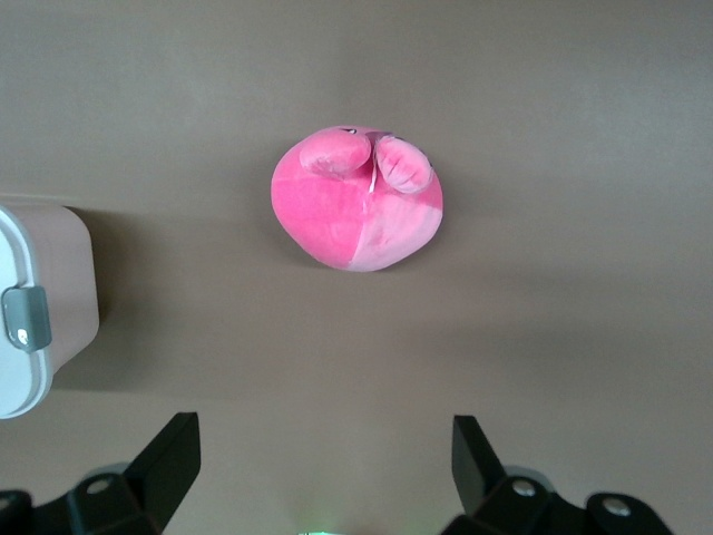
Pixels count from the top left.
Question: If a tracker's offset is estimated x minus true x (rightward positive), and it put the estimate on the white plastic lid when the truth was the bright pink plush toy, is the offset negative or positive?
Answer: negative

Question: If this photo were rotated 180 degrees, which would then sit nearer the bottom edge, the bright pink plush toy or the white plastic lid?
Answer: the bright pink plush toy

Question: Suppose the frame gets spun around a half turn. Would the bright pink plush toy then be to the left or right of the white plastic lid?
Answer: left

